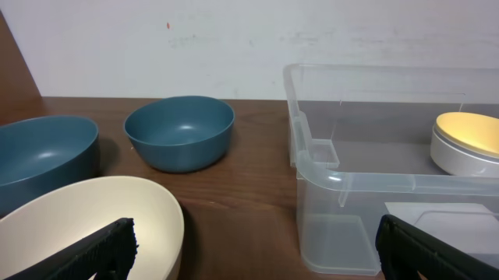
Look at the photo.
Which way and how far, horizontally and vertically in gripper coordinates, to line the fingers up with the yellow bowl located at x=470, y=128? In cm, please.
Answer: right: 30.3; down: 6.5
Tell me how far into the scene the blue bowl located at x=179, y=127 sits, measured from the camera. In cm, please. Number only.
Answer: 46.9
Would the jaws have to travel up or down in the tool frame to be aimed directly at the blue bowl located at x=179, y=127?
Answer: down
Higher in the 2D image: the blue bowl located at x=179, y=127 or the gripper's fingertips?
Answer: the blue bowl located at x=179, y=127
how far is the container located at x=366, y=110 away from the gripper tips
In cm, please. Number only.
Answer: 37.4
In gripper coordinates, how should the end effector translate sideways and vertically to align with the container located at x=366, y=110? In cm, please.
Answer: right: 18.7; down: 6.3
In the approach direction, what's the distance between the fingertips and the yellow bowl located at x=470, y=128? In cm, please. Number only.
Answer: 24.8
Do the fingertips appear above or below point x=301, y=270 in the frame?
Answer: above
